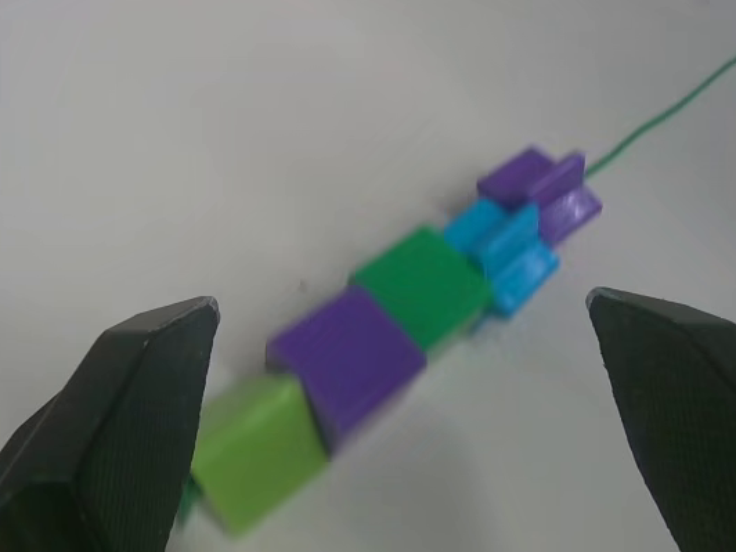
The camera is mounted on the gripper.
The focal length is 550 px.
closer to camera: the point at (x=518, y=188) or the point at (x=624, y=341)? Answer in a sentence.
In the comparison between the point at (x=518, y=188) and the point at (x=624, y=341), the closer to the camera is the point at (x=624, y=341).
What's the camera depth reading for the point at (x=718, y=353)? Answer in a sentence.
From the viewpoint of this photo, the point at (x=718, y=353) is 72 mm away.
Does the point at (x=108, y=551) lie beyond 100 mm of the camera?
No.
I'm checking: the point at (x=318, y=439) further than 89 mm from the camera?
Yes.
